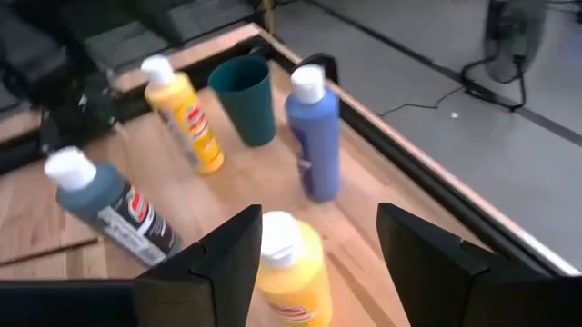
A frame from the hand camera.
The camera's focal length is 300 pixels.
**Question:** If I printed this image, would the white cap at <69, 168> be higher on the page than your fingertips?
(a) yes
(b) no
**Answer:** a

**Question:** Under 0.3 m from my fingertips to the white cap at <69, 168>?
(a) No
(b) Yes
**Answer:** b

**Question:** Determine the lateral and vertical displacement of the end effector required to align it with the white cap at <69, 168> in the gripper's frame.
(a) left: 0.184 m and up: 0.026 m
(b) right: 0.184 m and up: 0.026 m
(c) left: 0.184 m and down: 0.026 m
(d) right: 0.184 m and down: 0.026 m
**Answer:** c

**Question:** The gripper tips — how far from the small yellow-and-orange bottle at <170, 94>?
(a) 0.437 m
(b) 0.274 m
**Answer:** b

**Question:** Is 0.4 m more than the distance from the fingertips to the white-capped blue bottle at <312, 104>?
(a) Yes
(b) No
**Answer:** a

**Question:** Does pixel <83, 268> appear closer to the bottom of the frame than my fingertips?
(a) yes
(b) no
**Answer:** a

